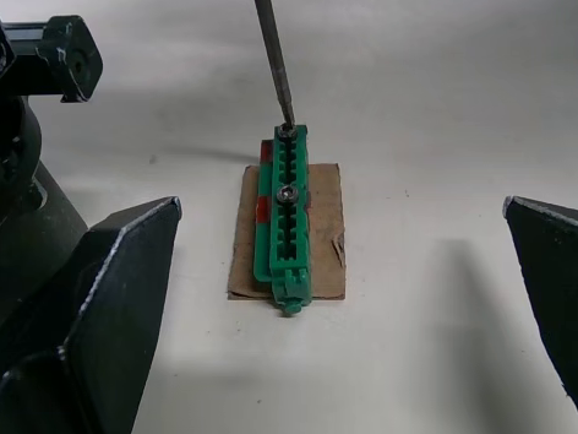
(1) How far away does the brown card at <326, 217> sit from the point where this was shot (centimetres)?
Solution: approximately 12.0 centimetres
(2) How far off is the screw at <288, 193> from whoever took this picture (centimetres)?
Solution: approximately 11.1 centimetres
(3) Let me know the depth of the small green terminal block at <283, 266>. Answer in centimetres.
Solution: approximately 9.8 centimetres
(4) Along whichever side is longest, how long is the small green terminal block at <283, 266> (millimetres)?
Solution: approximately 46 millimetres
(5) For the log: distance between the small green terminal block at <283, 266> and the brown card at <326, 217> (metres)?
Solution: approximately 0.025 metres
